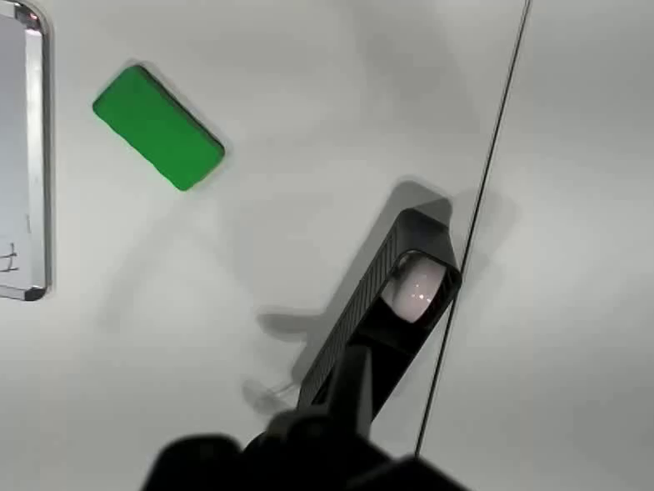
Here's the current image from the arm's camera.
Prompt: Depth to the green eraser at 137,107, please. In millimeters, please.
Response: 528 millimeters.

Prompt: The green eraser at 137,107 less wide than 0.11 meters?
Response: Yep

